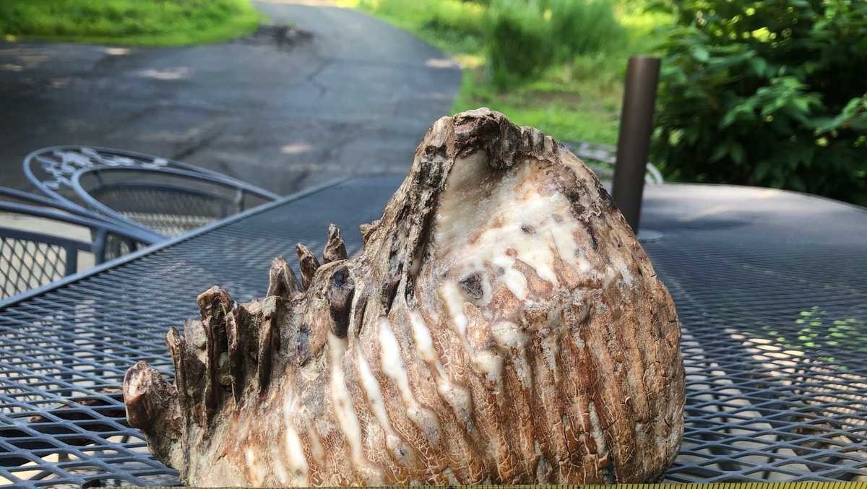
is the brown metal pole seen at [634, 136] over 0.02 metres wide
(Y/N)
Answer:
Y
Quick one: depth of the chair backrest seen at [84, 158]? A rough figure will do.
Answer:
Around 1.4 metres.
